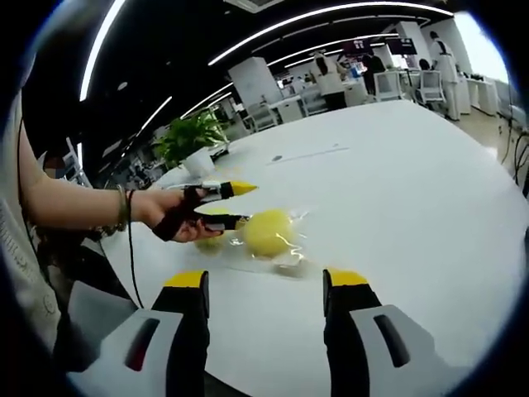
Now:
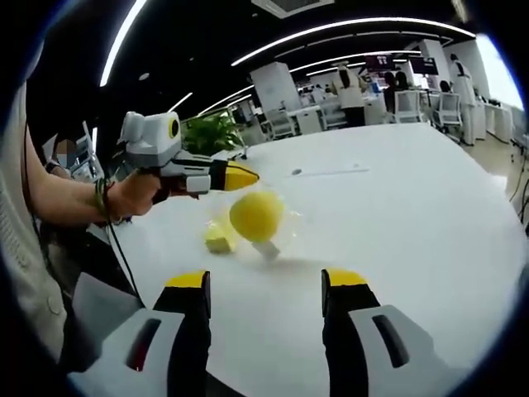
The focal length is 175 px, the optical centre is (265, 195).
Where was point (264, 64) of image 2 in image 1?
[241, 60]
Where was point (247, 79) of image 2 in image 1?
[225, 78]
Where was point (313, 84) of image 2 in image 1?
[292, 75]
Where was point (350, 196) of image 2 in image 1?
[332, 174]
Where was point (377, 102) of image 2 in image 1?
[357, 86]
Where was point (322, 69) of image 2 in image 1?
[300, 59]
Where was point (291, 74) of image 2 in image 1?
[269, 67]
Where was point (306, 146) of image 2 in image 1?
[286, 134]
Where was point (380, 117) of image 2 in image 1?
[362, 100]
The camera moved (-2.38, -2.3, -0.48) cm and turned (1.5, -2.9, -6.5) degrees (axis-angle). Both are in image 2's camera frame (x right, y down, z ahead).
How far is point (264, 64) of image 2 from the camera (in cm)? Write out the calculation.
Match in image 1: (241, 60)
Lens distortion: too large to triangulate
Estimated depth ≈ 458.0 cm
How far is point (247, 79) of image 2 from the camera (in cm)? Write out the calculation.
Match in image 1: (225, 78)
Lens distortion: too large to triangulate
Estimated depth ≈ 489.3 cm
